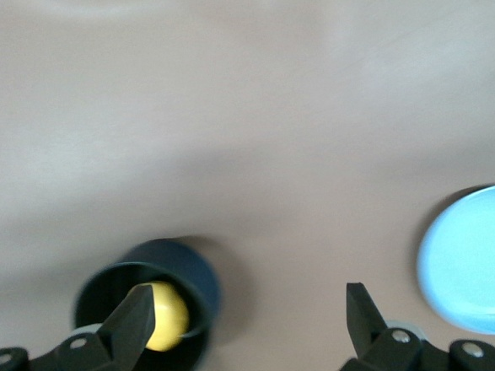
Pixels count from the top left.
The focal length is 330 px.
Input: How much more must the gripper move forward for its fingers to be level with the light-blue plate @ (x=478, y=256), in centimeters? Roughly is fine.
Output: 24
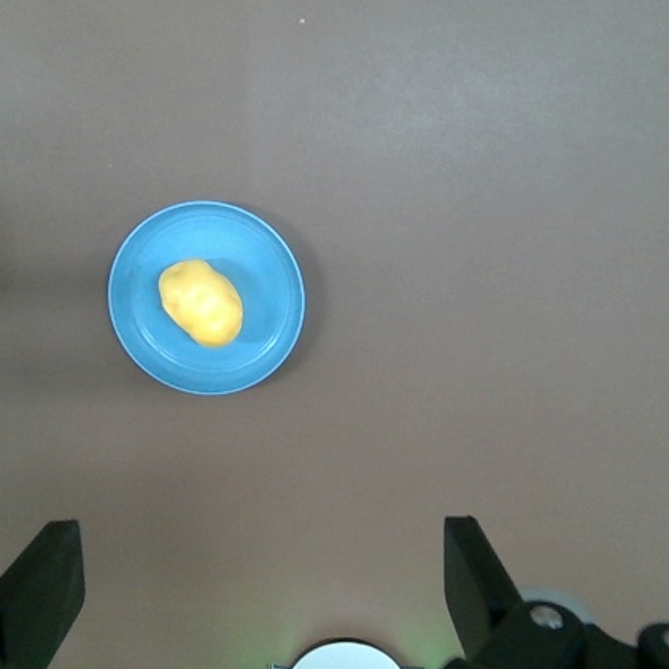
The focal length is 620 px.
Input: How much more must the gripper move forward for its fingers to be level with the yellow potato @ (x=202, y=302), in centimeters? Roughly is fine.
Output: 41
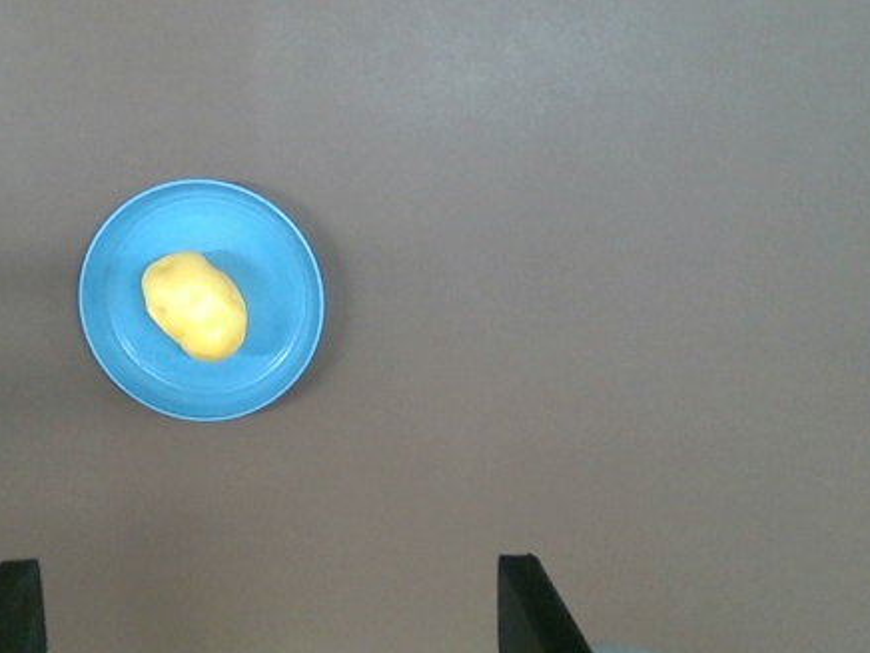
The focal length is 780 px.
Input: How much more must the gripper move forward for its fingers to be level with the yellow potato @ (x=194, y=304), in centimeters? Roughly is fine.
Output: 41
